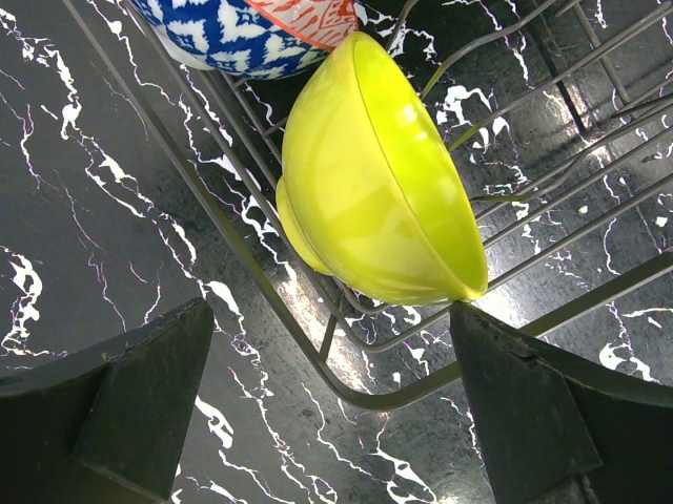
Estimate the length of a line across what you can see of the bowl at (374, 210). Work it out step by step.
True size ≈ 8.4 cm
Edges: (310, 79), (422, 303)
Apparent size = √((422 − 310)² + (303 − 79)²) = 250 px
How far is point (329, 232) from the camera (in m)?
0.132
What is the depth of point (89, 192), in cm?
24.7
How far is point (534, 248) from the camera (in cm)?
25.2
